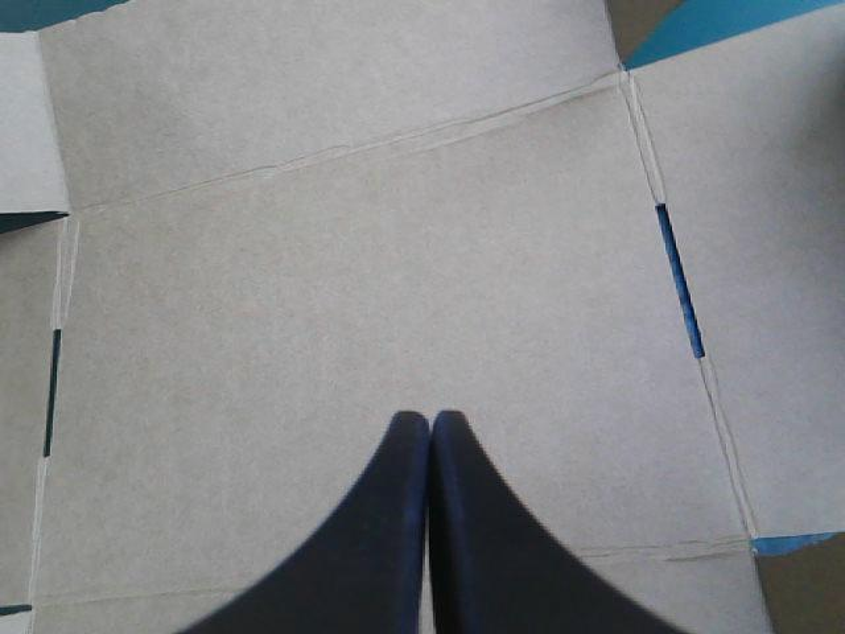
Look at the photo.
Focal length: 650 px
Only counting the approach direction, the board near (370, 264) is forward of the fingertip plane by 16.2 centimeters.
The arm's lateral step to align the jaws with the board near (370, 264) is 2.4 centimeters to the left.
